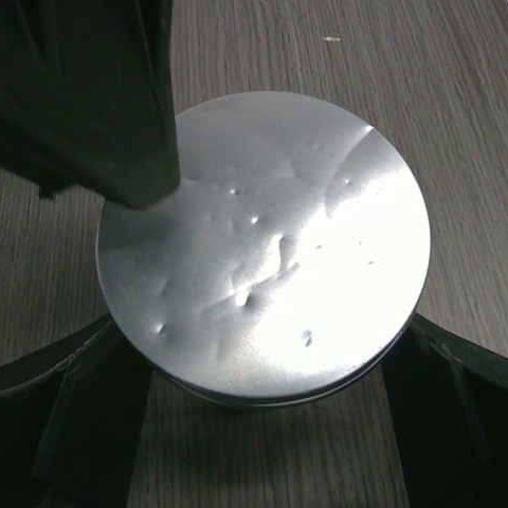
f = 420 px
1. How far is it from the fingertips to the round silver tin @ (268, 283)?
5.6 cm
